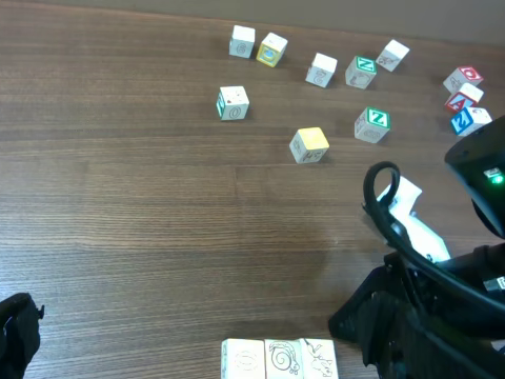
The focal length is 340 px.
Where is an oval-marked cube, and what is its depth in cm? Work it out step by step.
Position in the image: (372, 122)
Opposite edges: (355, 120), (388, 130)
Span in pixels = √((388 - 355)² + (130 - 120)²) = 34 px
Physical span ≈ 4.2 cm
Distance from the camera = focal length · physical span / span in pixels = 340 · 4.2 / 34 = 42.0 cm
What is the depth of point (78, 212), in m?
0.340
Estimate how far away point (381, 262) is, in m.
0.360
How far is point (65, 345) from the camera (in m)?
0.280
